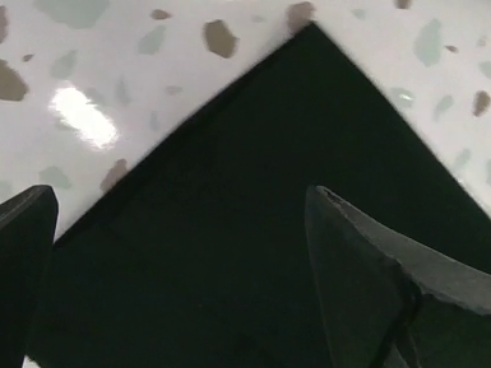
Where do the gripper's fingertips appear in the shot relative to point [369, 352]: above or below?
above
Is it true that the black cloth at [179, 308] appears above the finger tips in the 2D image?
no
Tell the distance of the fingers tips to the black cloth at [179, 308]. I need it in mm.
about 130mm
